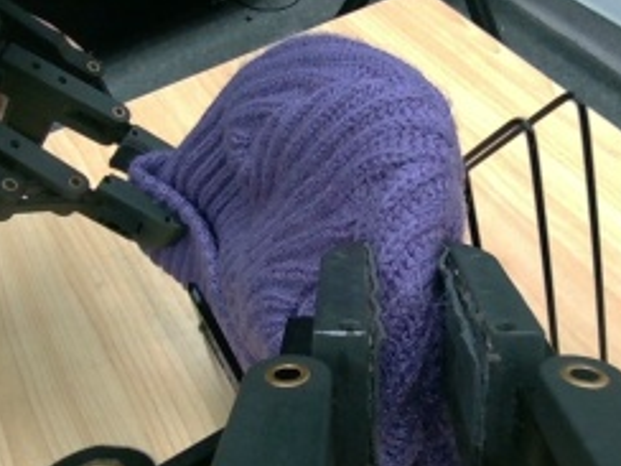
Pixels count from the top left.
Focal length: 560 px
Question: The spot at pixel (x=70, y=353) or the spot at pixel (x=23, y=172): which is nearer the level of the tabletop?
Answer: It's the spot at pixel (x=70, y=353).

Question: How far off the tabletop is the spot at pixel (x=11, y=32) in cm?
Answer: It's 18.9 cm up.

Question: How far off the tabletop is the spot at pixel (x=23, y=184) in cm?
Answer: It's 16.8 cm up.

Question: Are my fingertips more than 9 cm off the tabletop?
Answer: yes

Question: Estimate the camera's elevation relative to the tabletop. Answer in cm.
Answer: It's 31.6 cm up.

